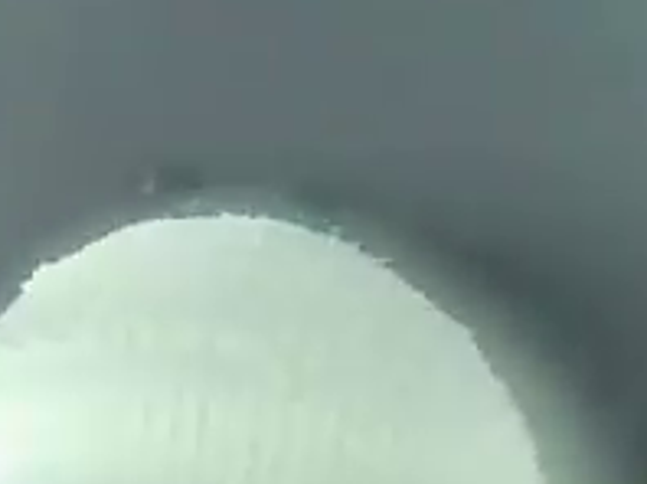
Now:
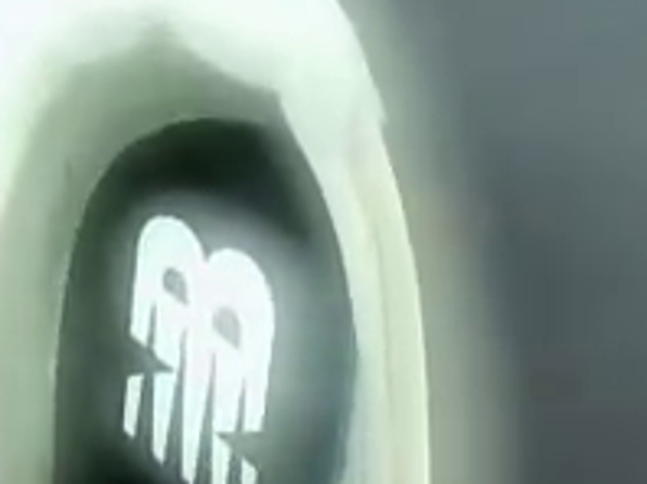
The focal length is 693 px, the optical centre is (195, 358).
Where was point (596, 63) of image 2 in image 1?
out of view
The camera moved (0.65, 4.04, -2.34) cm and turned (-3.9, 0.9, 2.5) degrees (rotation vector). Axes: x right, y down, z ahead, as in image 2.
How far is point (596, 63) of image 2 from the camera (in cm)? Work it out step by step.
Match in image 1: out of view, so can't triangulate
Depth by eye ≈ 16.5 cm
